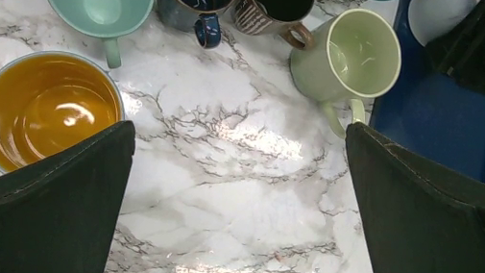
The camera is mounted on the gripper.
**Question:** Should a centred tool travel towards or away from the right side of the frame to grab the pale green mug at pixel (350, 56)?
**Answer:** Towards

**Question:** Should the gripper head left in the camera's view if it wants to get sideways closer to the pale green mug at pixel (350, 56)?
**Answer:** No

